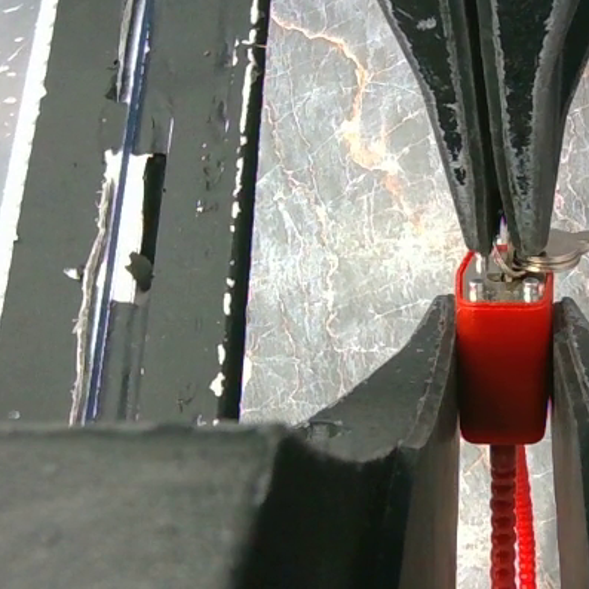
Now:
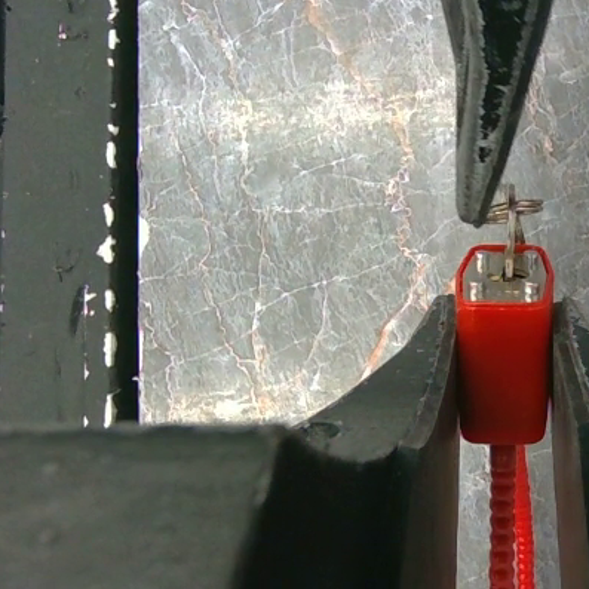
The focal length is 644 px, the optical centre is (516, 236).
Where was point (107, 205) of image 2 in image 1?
[221, 346]
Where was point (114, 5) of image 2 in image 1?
[239, 182]
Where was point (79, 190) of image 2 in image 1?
[201, 334]
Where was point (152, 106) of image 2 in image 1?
[260, 262]
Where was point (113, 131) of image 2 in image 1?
[230, 284]
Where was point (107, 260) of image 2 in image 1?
[217, 394]
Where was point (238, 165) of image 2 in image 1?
[324, 311]
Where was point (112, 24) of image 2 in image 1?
[235, 198]
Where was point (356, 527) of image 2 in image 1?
on the gripper
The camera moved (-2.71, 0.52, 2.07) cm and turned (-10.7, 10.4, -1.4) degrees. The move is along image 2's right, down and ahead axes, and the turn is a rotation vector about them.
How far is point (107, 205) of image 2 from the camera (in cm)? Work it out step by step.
In image 1: (221, 346)
Lens distortion: small
With the camera's turn undone = (221, 346) rotated by (10.7, -10.4, 1.4) degrees = (69, 220)
Shift in x = 69 − 107 = -38 px
Pixels from centre = 69 − 516 = -447 px
Depth = (focal length × move right − pixels from centre × move ahead) / shift = (644 × (-2.71) − (-447) × 2.07) / (-38) = (-1745.24 − (-925.29)) / (-38) = -819.95 / (-38) = 21.6 cm
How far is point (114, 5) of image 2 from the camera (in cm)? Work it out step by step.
In image 1: (239, 182)
Lens distortion: small
With the camera's turn undone = (239, 182) rotated by (10.7, -10.4, 1.4) degrees = (76, 35)
Shift in x = 76 − 114 = -38 px
Pixels from centre = 76 − 516 = -440 px
Depth = (focal length × move right − pixels from centre × move ahead) / shift = (644 × (-2.71) − (-440) × 2.07) / (-38) = (-1745.24 − (-910.8)) / (-38) = -834.44 / (-38) = 22.0 cm
